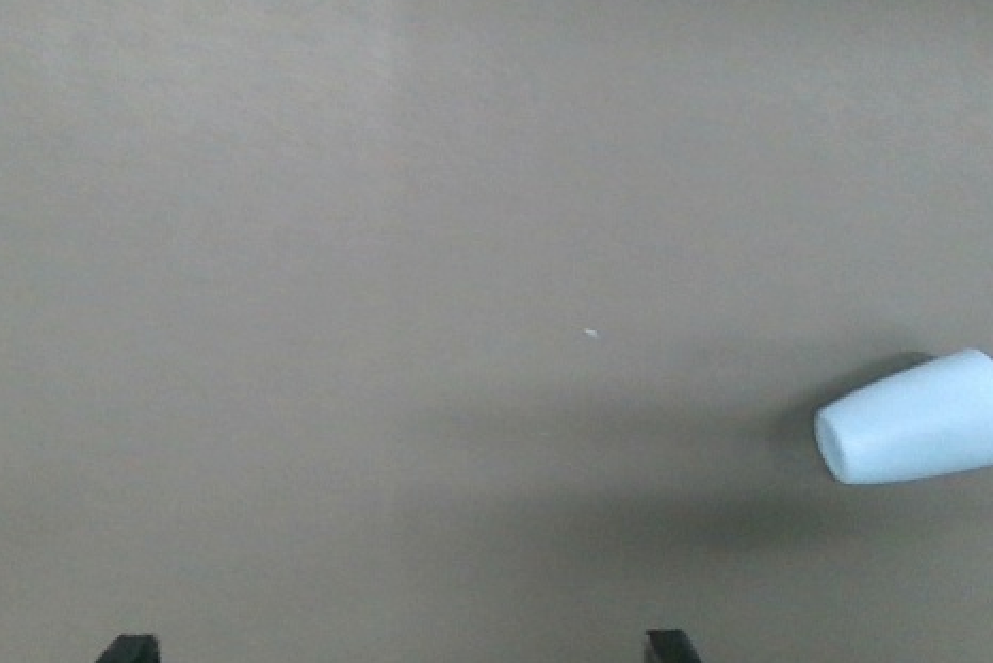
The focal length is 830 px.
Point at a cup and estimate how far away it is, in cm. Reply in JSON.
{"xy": [921, 421], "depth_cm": 51.8}
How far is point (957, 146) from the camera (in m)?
0.547
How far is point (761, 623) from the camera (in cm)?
61.7
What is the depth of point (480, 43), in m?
0.520
